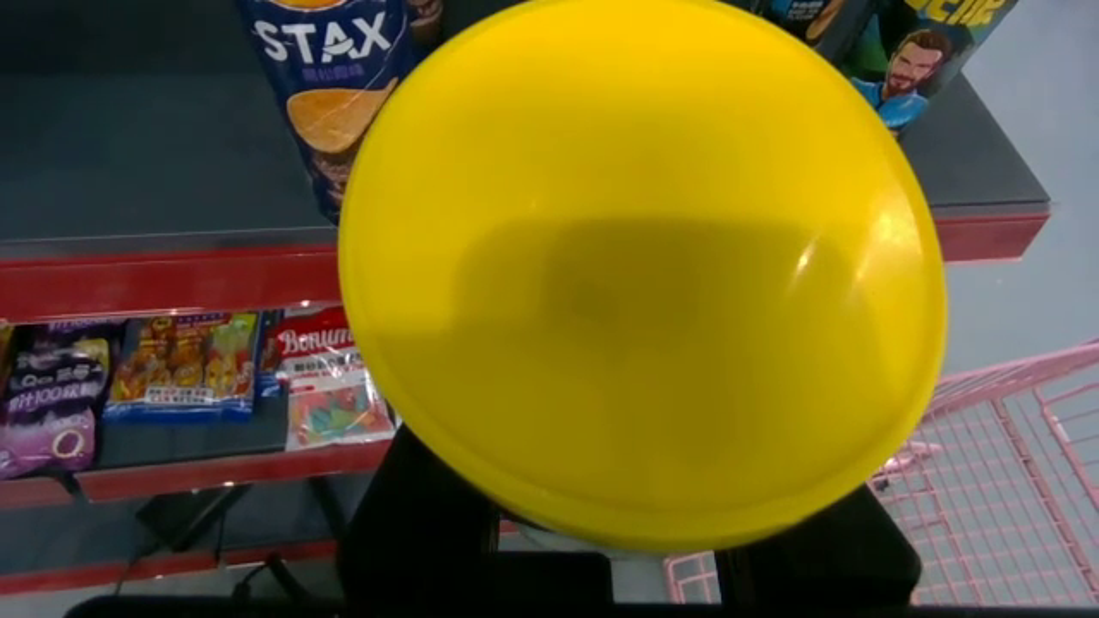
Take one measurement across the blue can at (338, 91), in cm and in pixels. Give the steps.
Real size ≈ 6.3 cm
Opposite edges: (284, 114), (414, 61)
Size in the image = sqrt((414 - 284)^2 + (114 - 61)^2) = 140 px
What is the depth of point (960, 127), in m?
0.442
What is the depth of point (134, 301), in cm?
33.2
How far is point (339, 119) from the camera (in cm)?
25.6
